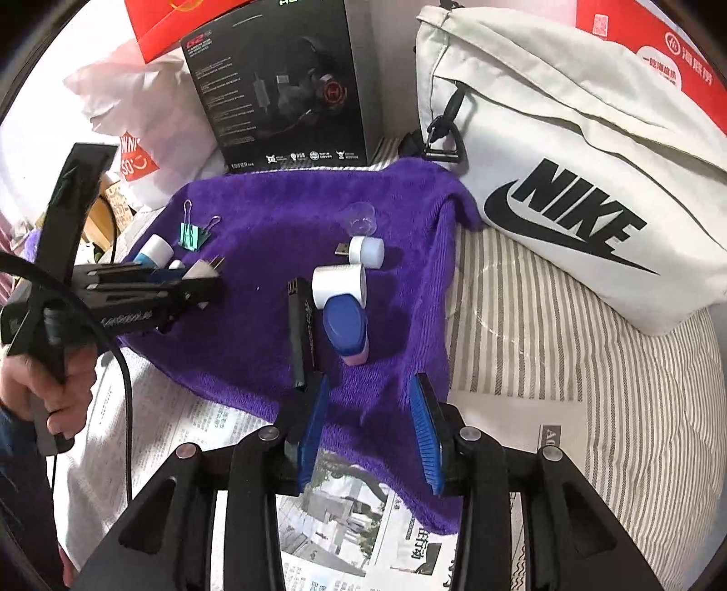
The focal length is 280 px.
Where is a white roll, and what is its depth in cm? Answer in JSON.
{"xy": [336, 280], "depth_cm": 17.1}
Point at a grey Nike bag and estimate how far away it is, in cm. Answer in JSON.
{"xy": [564, 152], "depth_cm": 12.3}
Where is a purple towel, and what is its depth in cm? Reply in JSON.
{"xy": [278, 228], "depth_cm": 24.7}
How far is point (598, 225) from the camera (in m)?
0.13
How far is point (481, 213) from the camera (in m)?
0.21
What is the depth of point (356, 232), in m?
0.23
